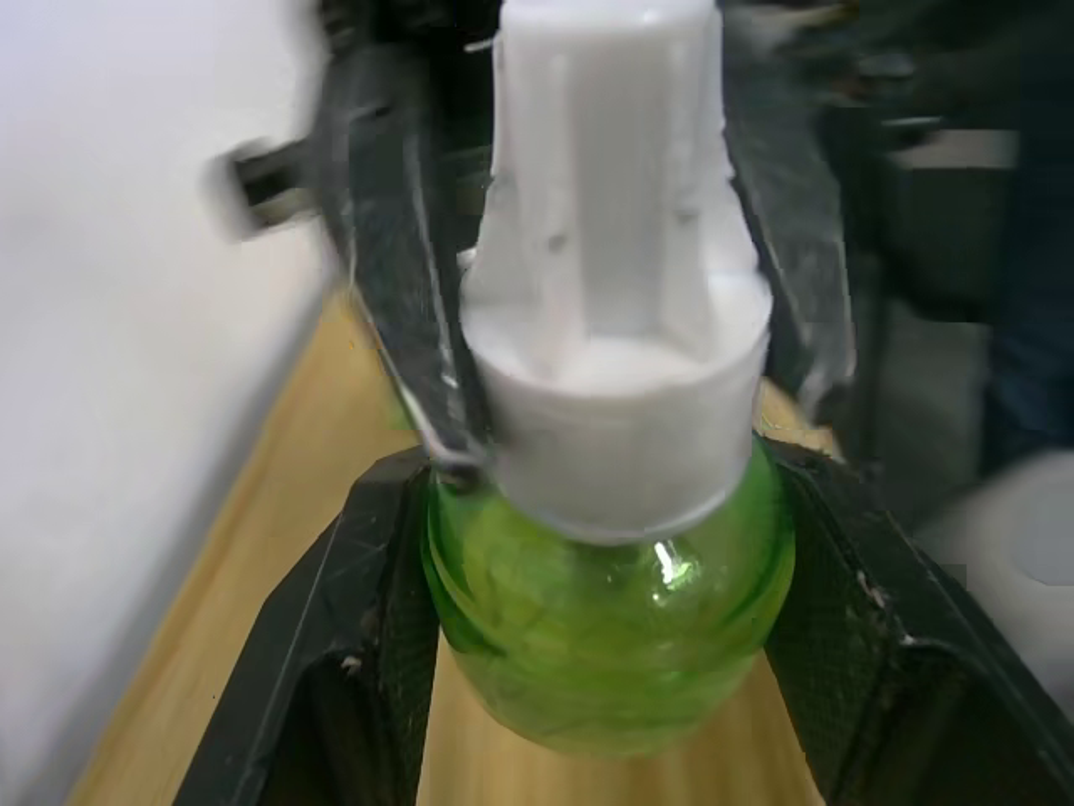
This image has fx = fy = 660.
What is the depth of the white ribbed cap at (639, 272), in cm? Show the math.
True size ≈ 2.5 cm
Edge pixels: (469, 272), (755, 272)
Size in the image = 755 − 469 = 286 px
Distance from the camera = focal length × true size ÷ size in the image = 660 × 2.5 ÷ 286 = 5.8 cm
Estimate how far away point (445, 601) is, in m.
0.07
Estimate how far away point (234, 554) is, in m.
0.29
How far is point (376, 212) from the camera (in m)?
0.07
